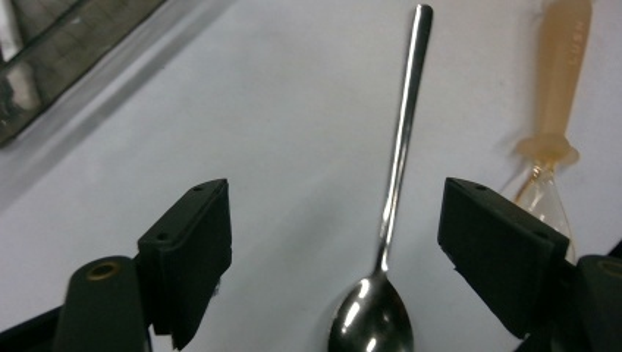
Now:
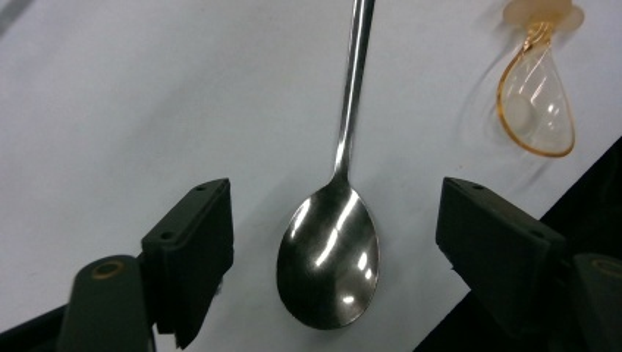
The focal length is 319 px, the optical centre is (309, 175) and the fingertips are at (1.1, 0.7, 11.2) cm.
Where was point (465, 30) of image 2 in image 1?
[484, 153]
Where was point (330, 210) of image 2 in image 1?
[375, 312]
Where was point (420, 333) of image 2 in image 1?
out of view
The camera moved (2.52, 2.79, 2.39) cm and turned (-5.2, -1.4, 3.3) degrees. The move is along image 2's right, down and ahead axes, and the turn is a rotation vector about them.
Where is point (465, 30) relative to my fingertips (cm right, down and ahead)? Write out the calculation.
Match in image 1: (484, 153)
Lens distortion: small
Corrected for the turn = (484, 153) rotated by (5.2, 1.4, -3.3) degrees = (494, 113)
Disparity in y = 113 − 30 = 83 px
Pixels from centre = 113 − 175 = -62 px
Depth = (focal length × move down − pixels from centre × move ahead) / disparity = (319 × 2.79 − (-62) × 2.39) / 83 = (890.01 − (-148.18)) / 83 = 1038.19 / 83 = 12.5 cm
Right of the camera = (x − centre x) × depth / focal length = (465 − 309) × 12.5 / 319 = 6.1 cm
Down from the camera = (y − centre y) × depth / focal length = (30 − 175) × 12.5 / 319 = -5.7 cm
Offset = (right, down, depth) − fingertips = (6.1, -5.7, 12.5) − (1.1, 0.7, 11.2) = (5.0, -6.4, 1.3) cm
Would the fingertips close on that exact spot? no
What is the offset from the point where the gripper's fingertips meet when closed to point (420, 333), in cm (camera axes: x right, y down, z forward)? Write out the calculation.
Match in image 1: out of view, so can't triangulate
Depth ≈ 11.9 cm
Right of the camera = (x − centre x) × depth / focal length = (420 − 309) × 11.9 / 319 = 4.1 cm
Down from the camera = (y − centre y) × depth / focal length = (333 − 175) × 11.9 / 319 = 5.9 cm
Offset = (right, down, depth) − fingertips = (4.1, 5.9, 11.9) − (1.1, 0.7, 11.2) = (3.0, 5.2, 0.7) cm
Would the fingertips close on that exact spot? no
